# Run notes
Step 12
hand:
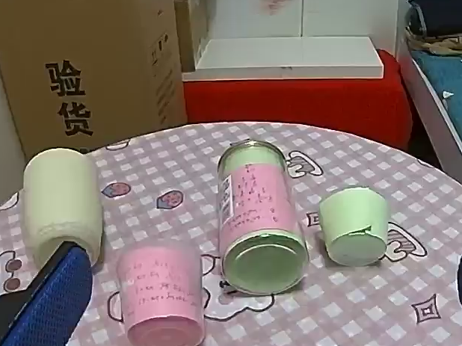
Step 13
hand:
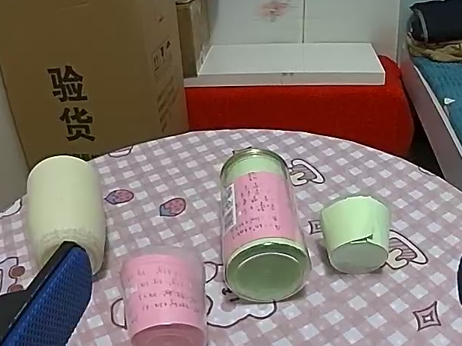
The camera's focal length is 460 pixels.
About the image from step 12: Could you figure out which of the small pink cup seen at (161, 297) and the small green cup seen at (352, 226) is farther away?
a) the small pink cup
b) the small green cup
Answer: b
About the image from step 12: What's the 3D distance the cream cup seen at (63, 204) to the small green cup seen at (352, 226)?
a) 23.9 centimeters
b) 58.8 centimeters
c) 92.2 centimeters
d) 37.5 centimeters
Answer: a
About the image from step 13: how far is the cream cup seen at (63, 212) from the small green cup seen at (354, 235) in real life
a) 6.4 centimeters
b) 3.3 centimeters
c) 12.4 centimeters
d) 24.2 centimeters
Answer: d
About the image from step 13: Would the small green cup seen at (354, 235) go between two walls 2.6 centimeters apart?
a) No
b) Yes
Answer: a
